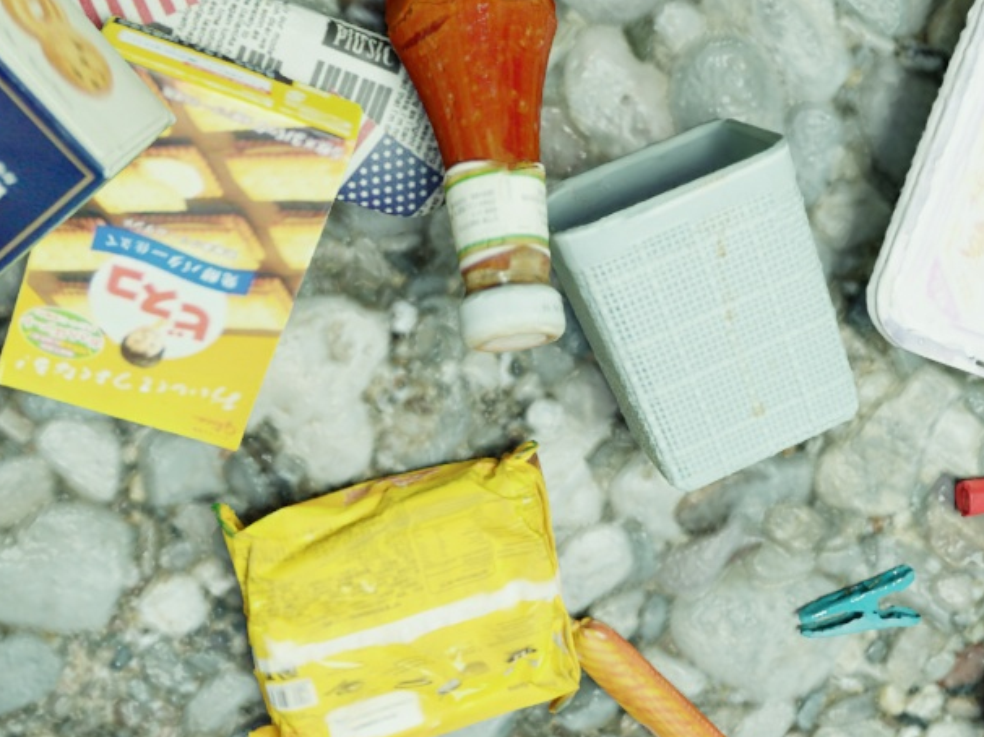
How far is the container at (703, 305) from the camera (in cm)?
56.3
